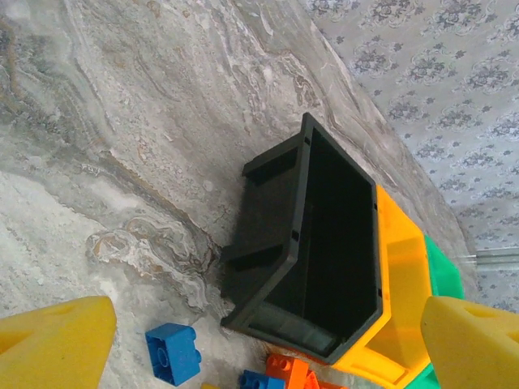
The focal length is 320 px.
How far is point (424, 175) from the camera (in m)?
0.665
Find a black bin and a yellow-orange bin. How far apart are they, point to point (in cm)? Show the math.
Black bin: at (302, 279), depth ≈ 31.4 cm
Yellow-orange bin: at (374, 362), depth ≈ 29.3 cm
Offset across the image ≈ 9.7 cm
Depth offset = 31.4 − 29.3 = 2.1 cm
Distance = √(offset across the image² + depth offset²) = √(9.7² + 2.1²) = 9.9 cm
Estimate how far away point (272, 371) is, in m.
0.278
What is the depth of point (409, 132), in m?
0.599
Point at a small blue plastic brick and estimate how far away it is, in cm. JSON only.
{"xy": [175, 356], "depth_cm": 20.2}
